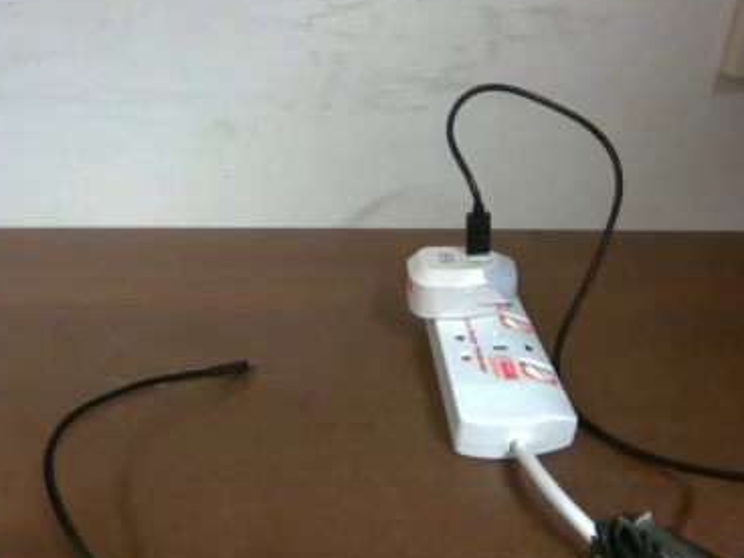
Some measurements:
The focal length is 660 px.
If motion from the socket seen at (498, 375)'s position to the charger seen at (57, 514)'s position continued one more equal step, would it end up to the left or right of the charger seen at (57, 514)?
left
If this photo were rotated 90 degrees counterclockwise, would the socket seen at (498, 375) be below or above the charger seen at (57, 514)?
above
